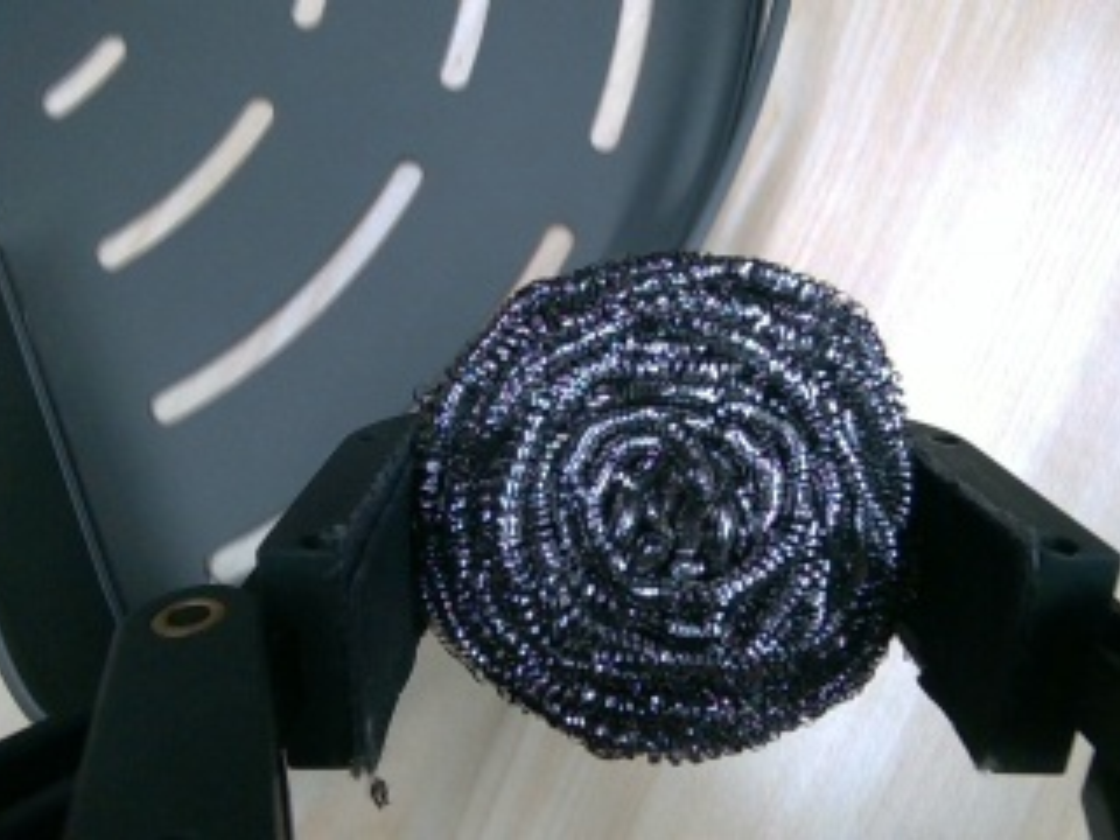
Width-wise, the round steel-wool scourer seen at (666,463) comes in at 5.2cm.
